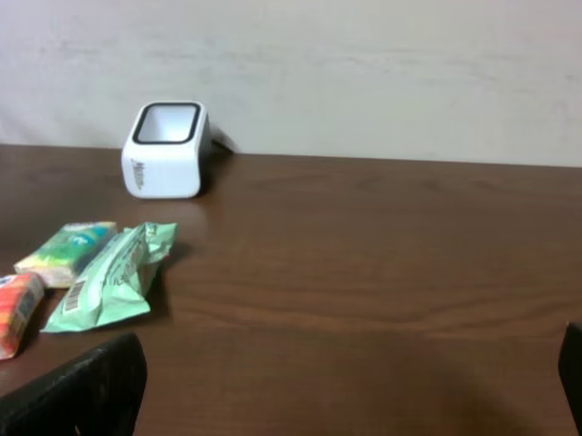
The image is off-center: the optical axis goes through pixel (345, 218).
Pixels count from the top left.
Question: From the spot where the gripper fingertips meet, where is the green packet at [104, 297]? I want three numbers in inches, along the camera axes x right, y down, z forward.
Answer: (-7.0, 0.9, 8.0)

